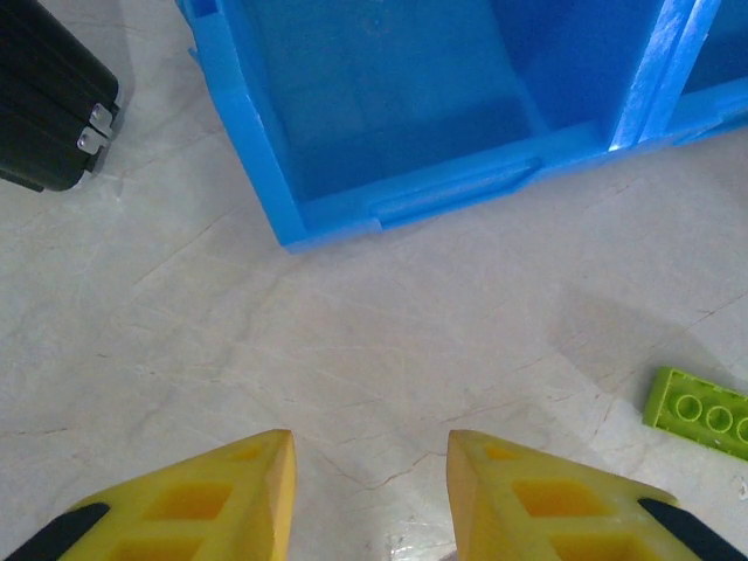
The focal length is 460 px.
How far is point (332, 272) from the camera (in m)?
0.24
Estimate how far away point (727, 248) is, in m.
0.24
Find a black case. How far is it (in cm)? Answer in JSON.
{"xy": [47, 129], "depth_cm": 18.9}
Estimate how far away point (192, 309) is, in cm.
23.7
